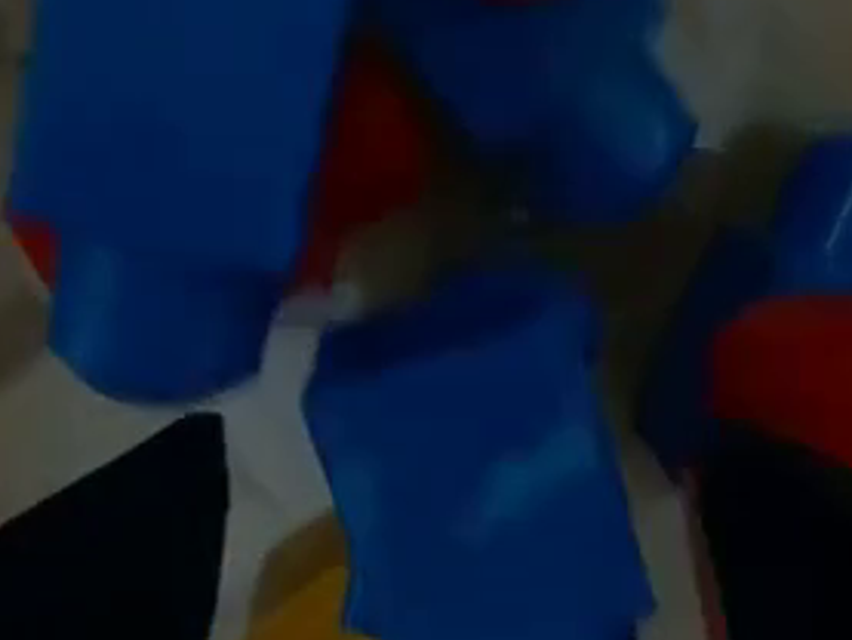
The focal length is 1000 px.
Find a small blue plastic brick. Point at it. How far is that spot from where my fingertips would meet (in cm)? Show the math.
Where the fingertips would meet: pixel (481, 467), depth ~ 11.0 cm
Small blue plastic brick: pixel (499, 595), depth ~ 11.5 cm
Ahead = object depth - fingertip depth = 11.5 - 11.0 = 0.5 cm
Right of the fingertips ~ 0.3 cm
Down from the fingertips ~ 1.6 cm
Straight-line distance = sqrt(ahead**2 + right**2 + down**2) = sqrt(0.5**2 + 0.3**2 + 1.6**2) = 1.7 cm
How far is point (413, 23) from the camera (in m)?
0.129
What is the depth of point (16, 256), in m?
0.175
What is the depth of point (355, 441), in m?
0.112
